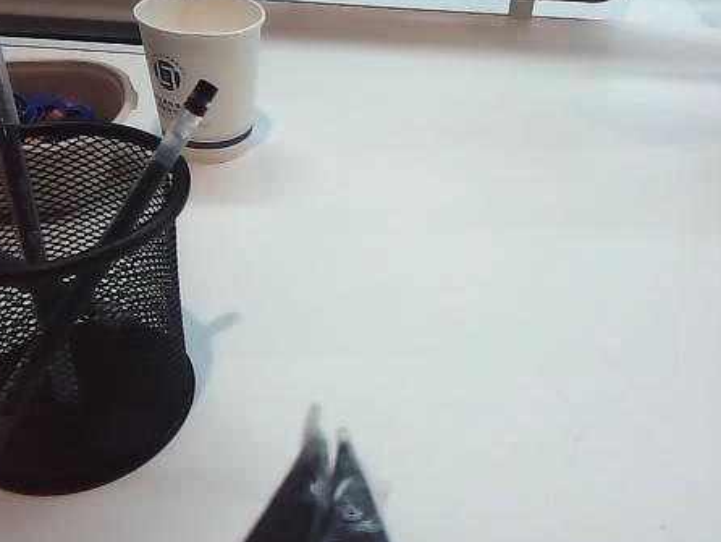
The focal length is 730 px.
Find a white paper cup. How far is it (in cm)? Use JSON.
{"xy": [217, 41], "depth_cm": 39.6}
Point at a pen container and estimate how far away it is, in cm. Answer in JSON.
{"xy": [76, 436], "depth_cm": 24.5}
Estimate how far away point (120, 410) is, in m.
0.250
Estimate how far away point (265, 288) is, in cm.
34.8
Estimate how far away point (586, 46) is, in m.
0.671
